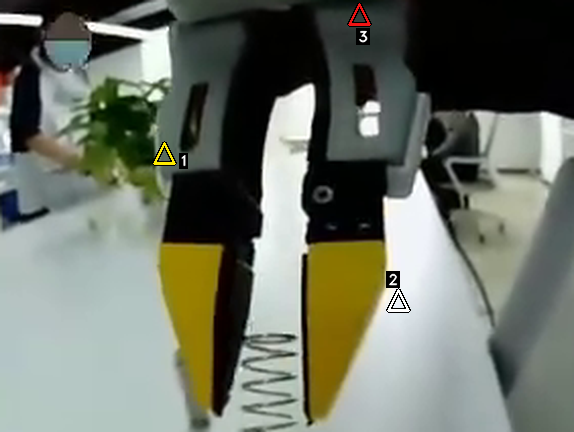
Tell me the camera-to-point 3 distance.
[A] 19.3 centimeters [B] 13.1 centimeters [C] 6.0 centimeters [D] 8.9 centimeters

[B] 13.1 centimeters

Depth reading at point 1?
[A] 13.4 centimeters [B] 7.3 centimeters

[A] 13.4 centimeters

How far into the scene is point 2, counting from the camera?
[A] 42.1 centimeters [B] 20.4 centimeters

[A] 42.1 centimeters

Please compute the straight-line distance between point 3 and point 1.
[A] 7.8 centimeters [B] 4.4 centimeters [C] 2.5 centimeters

[A] 7.8 centimeters

